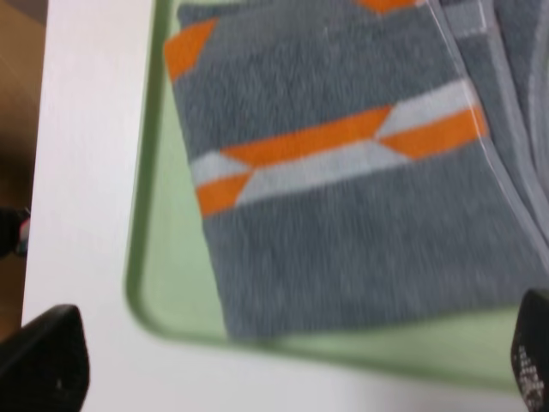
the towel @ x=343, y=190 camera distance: 26.5 cm
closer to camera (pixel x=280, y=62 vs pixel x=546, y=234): Pixel x=546, y=234
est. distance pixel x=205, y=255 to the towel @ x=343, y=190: 8.8 cm
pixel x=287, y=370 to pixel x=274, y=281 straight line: 4.7 cm
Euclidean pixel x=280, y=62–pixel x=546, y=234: 15.5 cm
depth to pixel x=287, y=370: 27.0 cm
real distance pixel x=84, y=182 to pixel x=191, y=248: 8.2 cm
